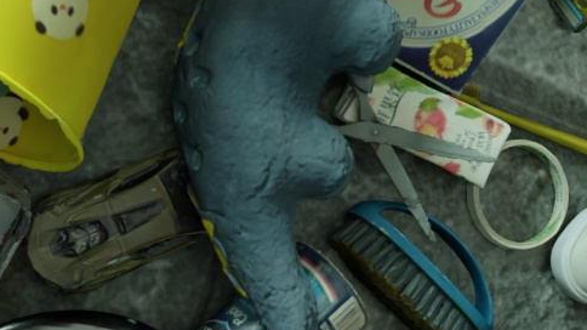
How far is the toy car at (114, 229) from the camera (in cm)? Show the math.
Opposite edges: (28, 258), (189, 196)
Real size ~ 11.5 cm
Size in the image = sqrt((189 - 28)**2 + (258 - 196)**2) = 173 px
Focal length ~ 1110 px
Depth = focal length * real size / size in the image = 1110 * 11.5 / 173 = 73.8 cm
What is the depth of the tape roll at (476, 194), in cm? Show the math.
Opposite edges: (517, 139), (517, 250)
Real size ~ 8.7 cm
Size in the image = 250 - 139 = 111 px
Depth = focal length * real size / size in the image = 1110 * 8.7 / 111 = 87.0 cm
